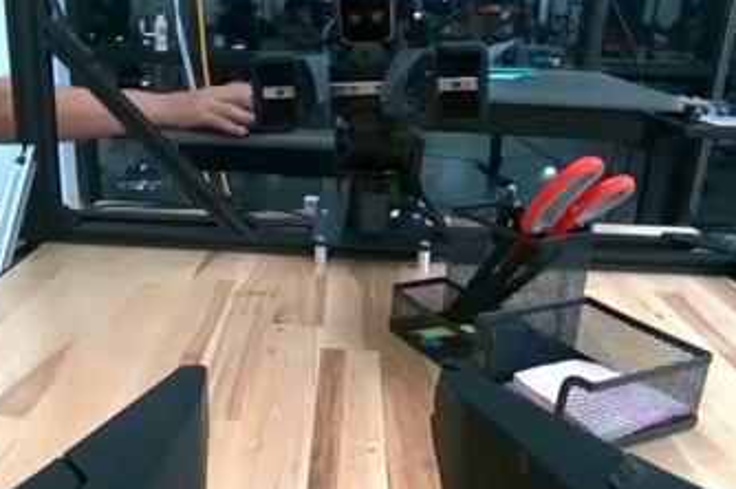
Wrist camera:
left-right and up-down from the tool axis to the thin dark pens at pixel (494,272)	15.9 centimetres to the right and 12.9 centimetres down
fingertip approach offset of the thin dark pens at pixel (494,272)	39.8 centimetres
